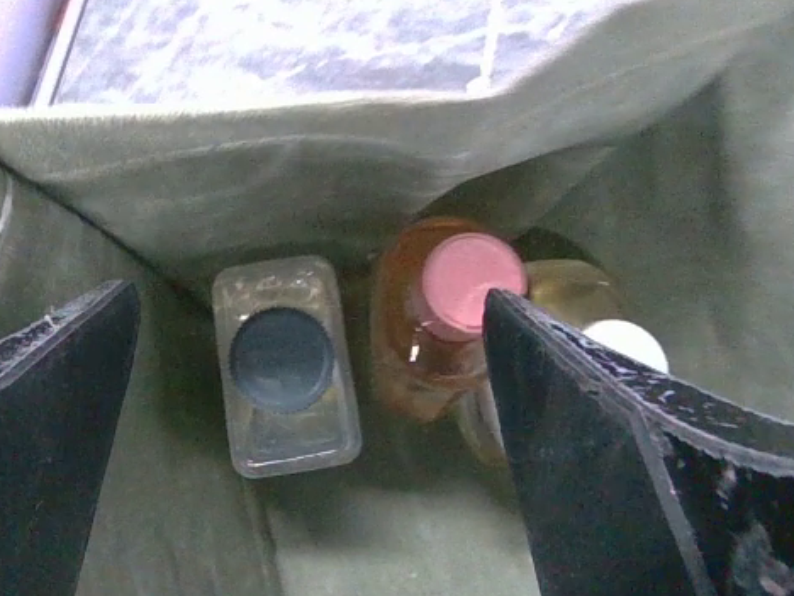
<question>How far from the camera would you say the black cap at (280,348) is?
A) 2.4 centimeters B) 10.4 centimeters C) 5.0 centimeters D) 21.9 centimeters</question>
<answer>D</answer>
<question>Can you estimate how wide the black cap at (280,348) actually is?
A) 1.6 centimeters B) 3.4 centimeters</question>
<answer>B</answer>
